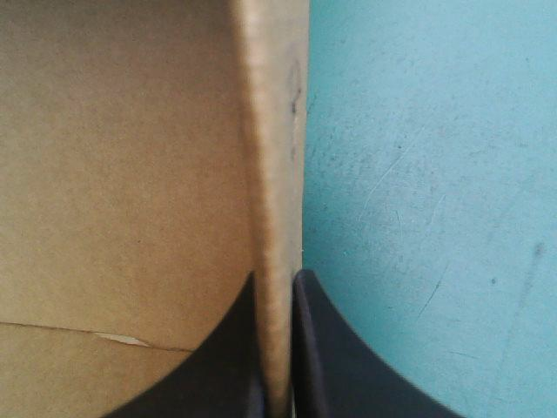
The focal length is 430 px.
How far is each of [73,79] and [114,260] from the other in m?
0.085

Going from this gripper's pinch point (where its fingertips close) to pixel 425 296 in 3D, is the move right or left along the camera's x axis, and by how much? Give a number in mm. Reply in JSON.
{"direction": "right", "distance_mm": 104}

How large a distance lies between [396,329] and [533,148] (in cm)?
16.5

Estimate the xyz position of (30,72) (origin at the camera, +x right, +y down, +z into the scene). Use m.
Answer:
(-0.105, -0.049, 0.185)

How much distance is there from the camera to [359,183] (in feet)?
1.100

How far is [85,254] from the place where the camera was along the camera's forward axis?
211 mm

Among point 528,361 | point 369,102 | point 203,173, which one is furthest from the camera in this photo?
point 369,102

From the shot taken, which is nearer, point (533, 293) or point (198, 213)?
point (198, 213)

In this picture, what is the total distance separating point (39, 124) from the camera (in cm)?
19.3

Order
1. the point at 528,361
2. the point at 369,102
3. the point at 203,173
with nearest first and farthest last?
1. the point at 203,173
2. the point at 528,361
3. the point at 369,102

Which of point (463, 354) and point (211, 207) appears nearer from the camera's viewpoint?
point (211, 207)

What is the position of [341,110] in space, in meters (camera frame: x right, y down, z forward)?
(0.053, -0.064, 0.351)

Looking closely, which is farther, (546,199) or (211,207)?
(546,199)

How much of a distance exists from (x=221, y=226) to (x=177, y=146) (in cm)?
4.0

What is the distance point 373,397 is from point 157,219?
151mm

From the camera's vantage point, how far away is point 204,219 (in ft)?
0.636

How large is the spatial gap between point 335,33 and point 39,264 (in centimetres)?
28.2

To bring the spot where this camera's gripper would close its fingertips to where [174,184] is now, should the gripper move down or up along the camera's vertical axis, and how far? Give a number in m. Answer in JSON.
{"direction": "up", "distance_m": 0.034}

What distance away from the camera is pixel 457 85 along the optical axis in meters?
0.337

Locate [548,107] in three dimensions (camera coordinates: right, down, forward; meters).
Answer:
(0.201, -0.060, 0.321)

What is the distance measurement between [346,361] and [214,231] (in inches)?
4.94

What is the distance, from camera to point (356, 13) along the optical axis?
0.367m

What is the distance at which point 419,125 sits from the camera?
0.336 m

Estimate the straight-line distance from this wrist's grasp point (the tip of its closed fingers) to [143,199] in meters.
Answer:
0.101

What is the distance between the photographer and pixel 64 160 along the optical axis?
0.646 ft

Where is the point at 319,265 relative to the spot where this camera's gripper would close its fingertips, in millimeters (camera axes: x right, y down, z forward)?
(31, 26, 204)

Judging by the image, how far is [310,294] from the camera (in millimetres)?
103
